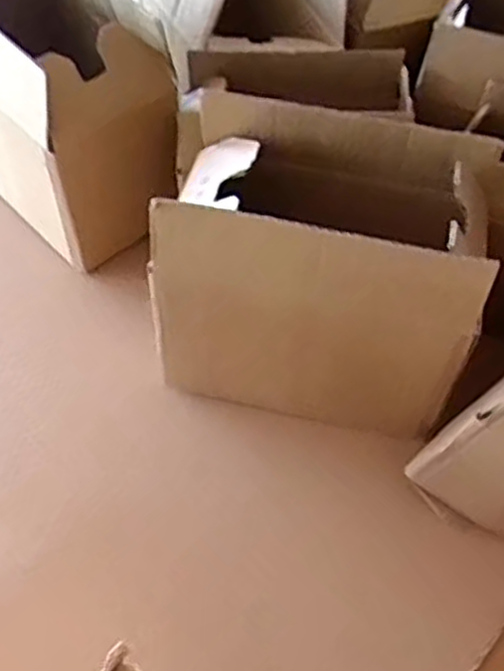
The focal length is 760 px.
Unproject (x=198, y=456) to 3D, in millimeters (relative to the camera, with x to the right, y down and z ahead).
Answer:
(-46, 104, 660)

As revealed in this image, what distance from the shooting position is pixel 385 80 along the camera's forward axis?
645 mm

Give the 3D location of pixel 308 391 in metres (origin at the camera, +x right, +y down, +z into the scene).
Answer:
(0.046, 0.045, 0.616)

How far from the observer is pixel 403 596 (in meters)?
0.620

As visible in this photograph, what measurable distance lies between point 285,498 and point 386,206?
0.257 meters

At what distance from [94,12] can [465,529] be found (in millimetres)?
546

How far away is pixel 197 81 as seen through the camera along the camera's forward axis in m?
0.648

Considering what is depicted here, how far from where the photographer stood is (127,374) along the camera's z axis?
66.8 cm

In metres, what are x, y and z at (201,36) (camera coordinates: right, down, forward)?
(-0.044, -0.260, 0.654)

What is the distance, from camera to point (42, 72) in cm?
56.6

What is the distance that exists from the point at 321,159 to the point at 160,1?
0.262 meters

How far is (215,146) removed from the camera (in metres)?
0.582

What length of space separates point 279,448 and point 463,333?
20.1cm

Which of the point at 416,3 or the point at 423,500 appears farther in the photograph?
the point at 416,3

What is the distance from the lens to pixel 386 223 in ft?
2.053

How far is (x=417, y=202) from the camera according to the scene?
0.602m

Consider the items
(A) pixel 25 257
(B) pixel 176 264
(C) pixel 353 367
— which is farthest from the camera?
(A) pixel 25 257

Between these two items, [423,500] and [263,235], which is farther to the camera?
[423,500]

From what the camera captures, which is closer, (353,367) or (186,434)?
(353,367)

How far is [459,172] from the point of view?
0.514 m

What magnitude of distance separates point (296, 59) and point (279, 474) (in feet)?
1.144

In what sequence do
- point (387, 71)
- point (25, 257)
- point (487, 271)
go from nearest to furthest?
1. point (487, 271)
2. point (387, 71)
3. point (25, 257)
